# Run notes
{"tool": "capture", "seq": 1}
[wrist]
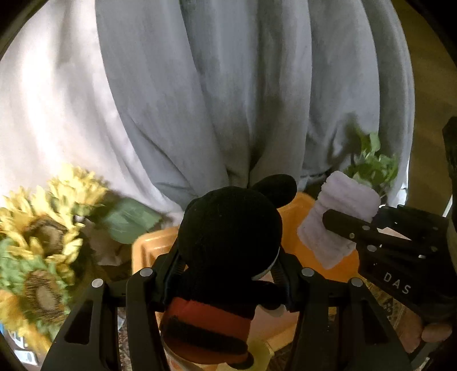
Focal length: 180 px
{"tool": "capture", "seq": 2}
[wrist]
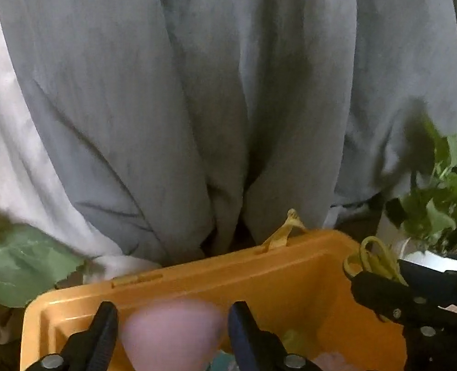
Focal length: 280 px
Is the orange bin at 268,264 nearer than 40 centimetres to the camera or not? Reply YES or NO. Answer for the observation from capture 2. YES.
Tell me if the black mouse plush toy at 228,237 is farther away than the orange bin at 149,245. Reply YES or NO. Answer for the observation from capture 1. NO.
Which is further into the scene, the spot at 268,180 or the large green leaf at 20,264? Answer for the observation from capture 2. The spot at 268,180.
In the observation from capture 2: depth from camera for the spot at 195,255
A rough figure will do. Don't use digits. Thirty-two centimetres.
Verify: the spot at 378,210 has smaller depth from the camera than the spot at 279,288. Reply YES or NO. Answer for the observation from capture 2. NO.
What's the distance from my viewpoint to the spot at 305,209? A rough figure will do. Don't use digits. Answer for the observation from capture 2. Thirty-one centimetres.
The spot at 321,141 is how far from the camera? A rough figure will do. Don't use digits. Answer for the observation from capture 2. Twenty-seven centimetres.
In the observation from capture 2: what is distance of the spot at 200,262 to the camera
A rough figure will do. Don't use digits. Twenty-two centimetres.
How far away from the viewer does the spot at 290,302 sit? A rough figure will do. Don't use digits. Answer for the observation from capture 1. Six centimetres.
